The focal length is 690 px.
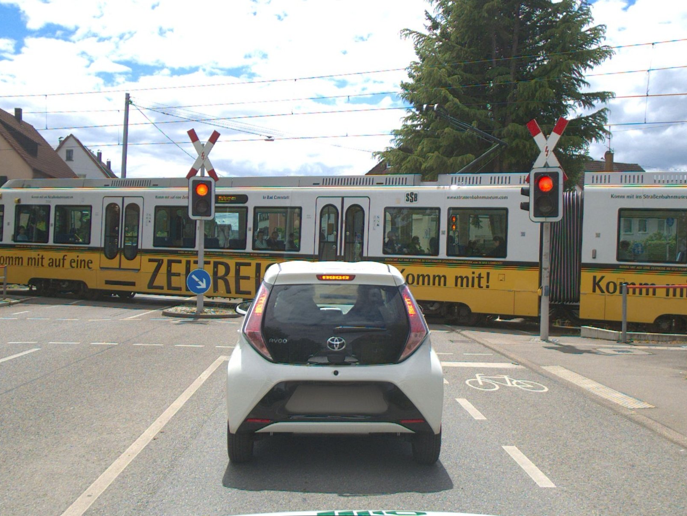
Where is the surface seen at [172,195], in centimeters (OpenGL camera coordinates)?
(-508, 176, -2053)

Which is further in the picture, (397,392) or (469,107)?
(469,107)

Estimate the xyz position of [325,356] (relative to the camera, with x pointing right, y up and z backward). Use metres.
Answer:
(-0.13, -0.67, -4.93)

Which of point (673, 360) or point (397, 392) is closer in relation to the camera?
point (397, 392)

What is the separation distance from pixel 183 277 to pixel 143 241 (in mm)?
1851

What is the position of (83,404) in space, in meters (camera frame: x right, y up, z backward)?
(-2.64, -1.42, -7.01)

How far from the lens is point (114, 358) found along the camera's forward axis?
10141mm

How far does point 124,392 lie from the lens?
7.64 m

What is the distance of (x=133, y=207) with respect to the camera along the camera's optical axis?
21.0 m

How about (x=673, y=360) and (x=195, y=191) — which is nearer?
(x=673, y=360)

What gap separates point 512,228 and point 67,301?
13680 mm

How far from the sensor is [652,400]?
7587mm

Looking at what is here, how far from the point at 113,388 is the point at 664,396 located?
6257mm

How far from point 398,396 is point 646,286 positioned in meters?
12.8

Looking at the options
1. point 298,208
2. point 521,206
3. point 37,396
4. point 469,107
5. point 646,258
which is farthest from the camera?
point 469,107

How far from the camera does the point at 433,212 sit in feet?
58.2

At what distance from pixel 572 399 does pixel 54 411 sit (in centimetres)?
547

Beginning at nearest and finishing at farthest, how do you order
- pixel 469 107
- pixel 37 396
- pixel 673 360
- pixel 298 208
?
pixel 37 396, pixel 673 360, pixel 298 208, pixel 469 107

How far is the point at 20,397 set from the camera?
734 cm

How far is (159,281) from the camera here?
2059cm

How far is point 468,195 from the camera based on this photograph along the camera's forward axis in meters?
17.3

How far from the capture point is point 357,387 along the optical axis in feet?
16.4

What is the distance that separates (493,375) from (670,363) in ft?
9.81
